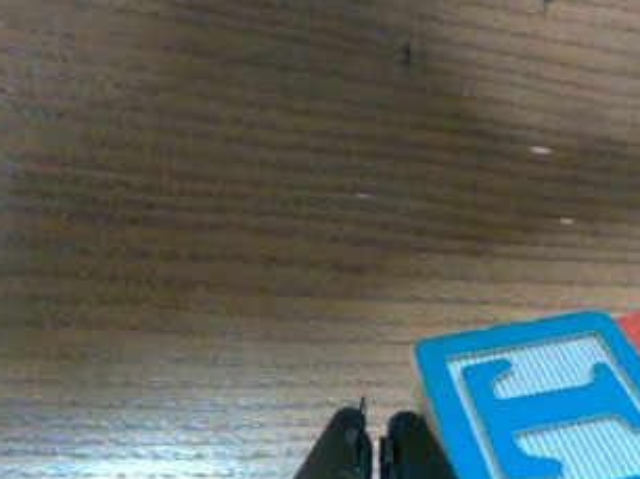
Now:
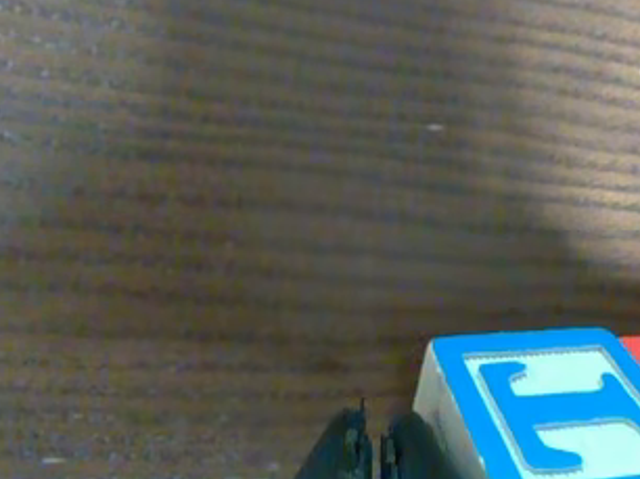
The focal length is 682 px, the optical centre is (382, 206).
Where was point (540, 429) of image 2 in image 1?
moved
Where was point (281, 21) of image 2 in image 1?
[242, 117]
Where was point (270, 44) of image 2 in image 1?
[234, 135]
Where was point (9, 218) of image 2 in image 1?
[31, 271]
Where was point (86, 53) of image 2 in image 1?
[92, 144]
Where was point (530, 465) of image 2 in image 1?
moved
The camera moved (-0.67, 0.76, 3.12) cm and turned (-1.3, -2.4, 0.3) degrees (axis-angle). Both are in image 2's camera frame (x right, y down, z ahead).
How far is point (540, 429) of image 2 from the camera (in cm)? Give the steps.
Match in image 1: it moved, so can't triangulate
Depth by eye ≈ 8.5 cm
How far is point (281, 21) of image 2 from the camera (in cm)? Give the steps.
Match in image 1: (242, 117)
Lens distortion: small
With the camera's turn undone = (242, 117) rotated by (1.3, 2.4, -0.3) degrees = (271, 103)
Disparity in y = 103 − 21 = 82 px
Pixels from centre = 103 − 206 = -103 px
Depth = (focal length × move down − pixels from centre × move ahead) ÷ disparity = (682 × 0.76 − (-103) × 3.12) ÷ 82 = (518.32 − (-321.36)) ÷ 82 = 839.68 ÷ 82 = 10.2 cm
